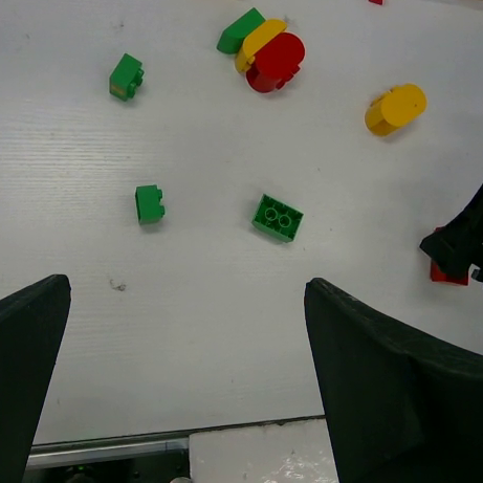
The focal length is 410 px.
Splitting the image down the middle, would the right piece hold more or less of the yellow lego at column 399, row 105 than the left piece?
more
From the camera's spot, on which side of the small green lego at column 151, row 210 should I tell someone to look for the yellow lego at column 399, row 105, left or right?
right
